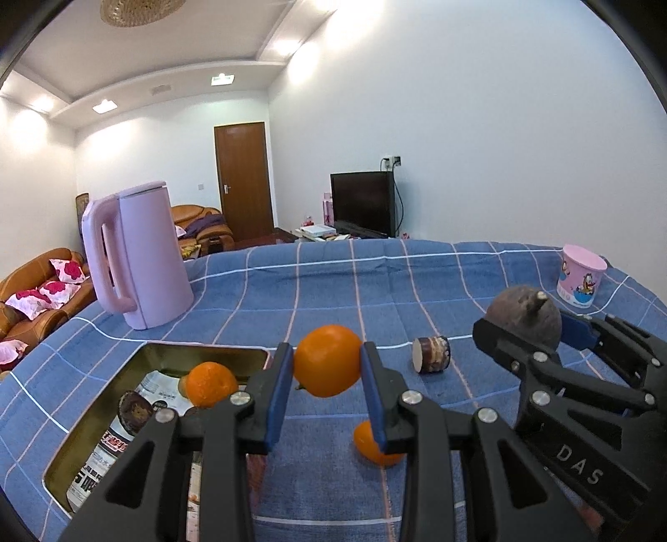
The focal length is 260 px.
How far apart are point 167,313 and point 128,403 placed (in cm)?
21.4

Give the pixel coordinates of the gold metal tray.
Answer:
[104,412]

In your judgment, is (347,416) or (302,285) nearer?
(347,416)

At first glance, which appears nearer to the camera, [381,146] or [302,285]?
[302,285]

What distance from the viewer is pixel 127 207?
259 mm

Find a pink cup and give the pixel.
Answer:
(581,281)

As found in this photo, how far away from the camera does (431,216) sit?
1.428m

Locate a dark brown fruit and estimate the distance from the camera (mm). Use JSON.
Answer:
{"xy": [134, 410], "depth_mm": 149}

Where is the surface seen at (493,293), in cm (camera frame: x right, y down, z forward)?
(27.1, 1.3, 34.8)

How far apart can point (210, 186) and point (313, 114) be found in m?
2.146

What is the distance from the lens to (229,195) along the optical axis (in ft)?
12.472

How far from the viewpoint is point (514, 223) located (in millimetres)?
939

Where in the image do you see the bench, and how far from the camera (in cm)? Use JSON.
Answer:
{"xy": [417, 284], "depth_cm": 37.4}

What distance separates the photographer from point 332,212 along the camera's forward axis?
2.281 meters

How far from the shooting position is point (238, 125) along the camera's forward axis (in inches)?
136.71

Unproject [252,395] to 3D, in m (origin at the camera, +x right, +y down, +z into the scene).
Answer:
(-0.025, 0.037, 0.078)

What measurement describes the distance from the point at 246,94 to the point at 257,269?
4520 millimetres

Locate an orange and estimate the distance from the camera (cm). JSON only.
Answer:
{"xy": [327, 360], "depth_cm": 11.3}

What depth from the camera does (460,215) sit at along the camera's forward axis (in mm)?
1232

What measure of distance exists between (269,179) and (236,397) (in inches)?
176.61

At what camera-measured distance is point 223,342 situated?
284 millimetres

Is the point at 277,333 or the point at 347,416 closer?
the point at 347,416

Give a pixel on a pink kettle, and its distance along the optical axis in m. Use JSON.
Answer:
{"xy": [138, 259], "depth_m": 0.289}
